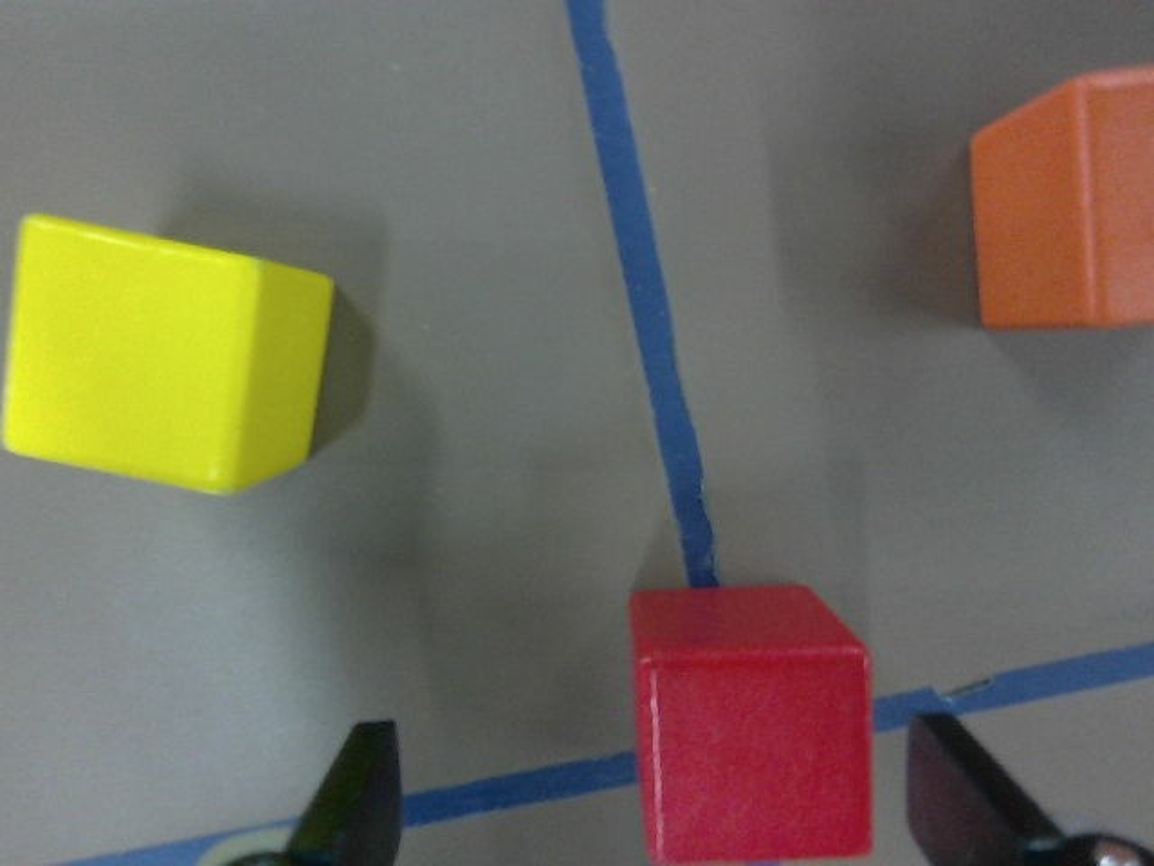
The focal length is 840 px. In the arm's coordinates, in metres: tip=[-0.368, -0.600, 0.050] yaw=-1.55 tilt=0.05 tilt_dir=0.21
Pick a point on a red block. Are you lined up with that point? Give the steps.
Red block: at (754, 731)
Going straight down, the gripper lands at: (641, 702)
Gap right in the image ≈ 0.024 m
Gap up in the image ≈ -0.006 m
Image right, in the arm's axes = (cos(yaw), sin(yaw)) = (cos(-1.55), sin(-1.55)) = (0.021, -1.000)
Image up, in the arm's axes = (-sin(yaw), cos(yaw)) = (1.000, 0.021)
Move = gap right × image right + gap up × image up = 0.024 × (0.021, -1.000) + (-0.006) × (1.000, 0.021) = (-0.005, -0.024) m
New position = tip + move = (-0.368, -0.600) + (-0.005, -0.024) = (-0.373, -0.624) m
Length of the move = √((-0.005)² + (-0.024)²) = 0.025 m
Lined up (within 0.02 m)? 0.025 ≥ 0.02, so no
